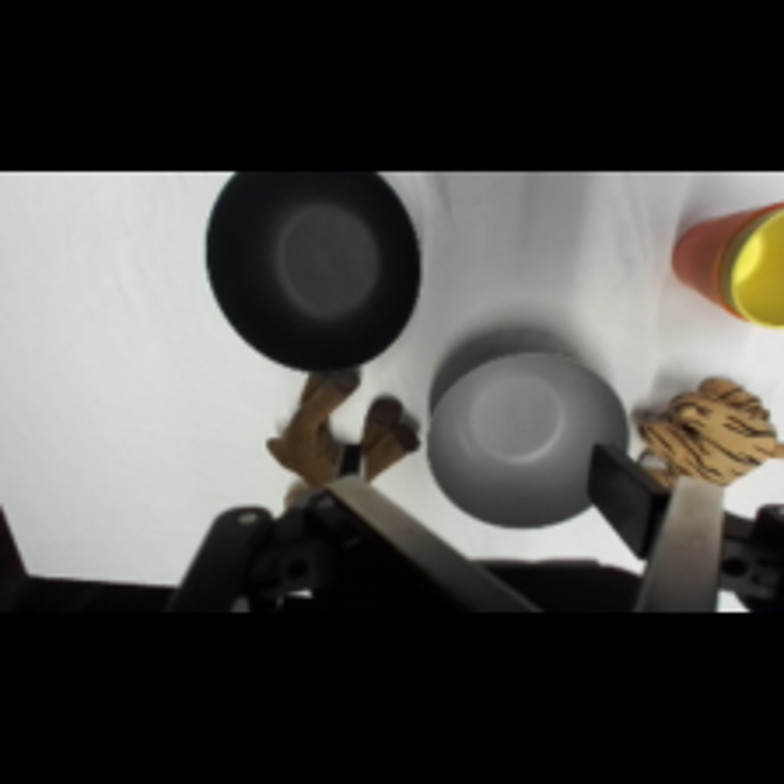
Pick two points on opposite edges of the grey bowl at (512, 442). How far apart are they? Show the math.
Actual span ≈ 16.9 cm
Edges: (477, 515), (572, 363)
Span in pixels = √((572 - 477)² + (515 - 363)²) = 179 px
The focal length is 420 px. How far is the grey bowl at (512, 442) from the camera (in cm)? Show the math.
Depth = focal length · actual span / span in pixels = 420 · 16.9 / 179 = 39.7 cm
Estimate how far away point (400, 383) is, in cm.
43.0
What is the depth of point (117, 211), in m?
0.40
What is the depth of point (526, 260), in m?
0.38
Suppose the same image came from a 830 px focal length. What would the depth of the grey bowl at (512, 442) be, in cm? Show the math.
Depth = focal length · actual span / span in pixels = 830 · 16.9 / 179 = 78.4 cm
